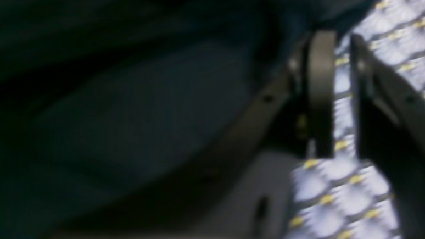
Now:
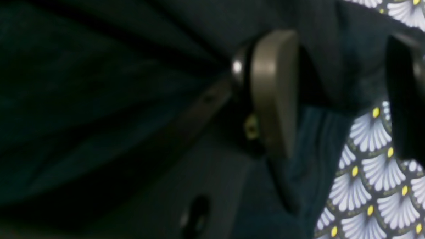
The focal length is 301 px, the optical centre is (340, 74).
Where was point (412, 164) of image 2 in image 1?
hidden
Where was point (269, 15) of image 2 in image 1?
out of view
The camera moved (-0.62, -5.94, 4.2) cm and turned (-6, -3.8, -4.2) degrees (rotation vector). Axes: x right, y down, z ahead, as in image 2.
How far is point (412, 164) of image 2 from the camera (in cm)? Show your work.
Same point in image 1: hidden, so can't triangulate
Estimated depth ≈ 20.5 cm
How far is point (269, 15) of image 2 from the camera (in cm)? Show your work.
Same point in image 1: out of view, so can't triangulate
Estimated depth ≈ 15.5 cm
